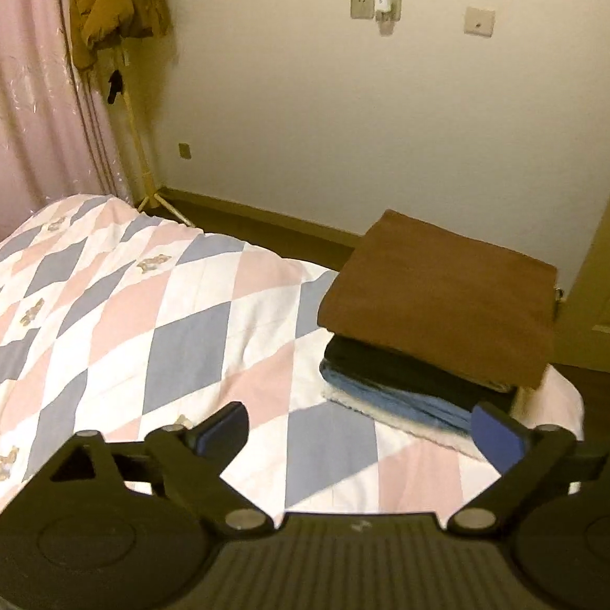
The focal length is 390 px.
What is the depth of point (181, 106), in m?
1.66
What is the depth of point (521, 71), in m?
1.01
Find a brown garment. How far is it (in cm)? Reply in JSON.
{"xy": [463, 305], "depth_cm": 41.2}
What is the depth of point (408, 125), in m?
1.33
